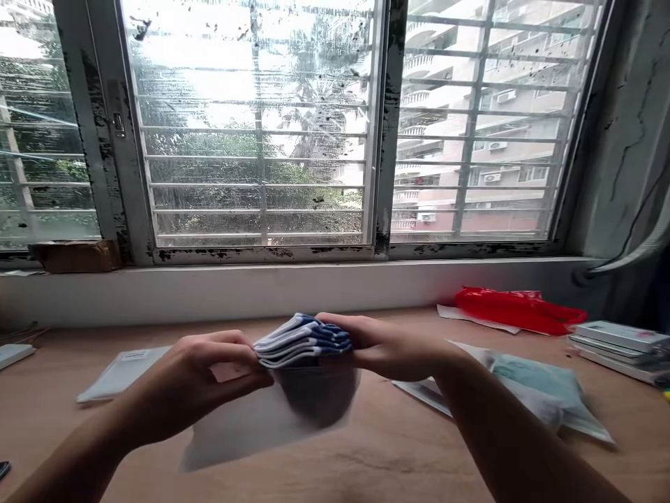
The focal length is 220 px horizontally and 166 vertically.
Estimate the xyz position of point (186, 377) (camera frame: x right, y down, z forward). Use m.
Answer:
(-0.115, 0.130, 0.151)

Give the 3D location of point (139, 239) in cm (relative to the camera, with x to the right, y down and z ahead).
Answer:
(-60.0, -5.1, 57.9)

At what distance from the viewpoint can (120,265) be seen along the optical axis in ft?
1.868

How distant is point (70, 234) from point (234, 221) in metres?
0.501

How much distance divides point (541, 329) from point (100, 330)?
4.191 ft

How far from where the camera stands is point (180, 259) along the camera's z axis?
627 millimetres

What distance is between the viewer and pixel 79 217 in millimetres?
527

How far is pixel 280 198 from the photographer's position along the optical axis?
683 millimetres

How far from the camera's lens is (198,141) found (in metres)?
4.300

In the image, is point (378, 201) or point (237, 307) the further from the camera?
point (378, 201)

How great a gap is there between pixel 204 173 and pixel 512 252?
124.4 cm

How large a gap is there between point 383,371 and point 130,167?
84.1 centimetres

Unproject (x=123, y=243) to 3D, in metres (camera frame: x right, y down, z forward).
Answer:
(-0.642, -0.033, 0.563)

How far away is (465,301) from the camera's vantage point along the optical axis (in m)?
0.725

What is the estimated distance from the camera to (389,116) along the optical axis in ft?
2.293

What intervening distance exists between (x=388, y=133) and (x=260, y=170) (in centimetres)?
41.4

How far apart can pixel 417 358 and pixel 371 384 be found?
284 millimetres

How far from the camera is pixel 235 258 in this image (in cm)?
66.7

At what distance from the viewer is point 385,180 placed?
749mm
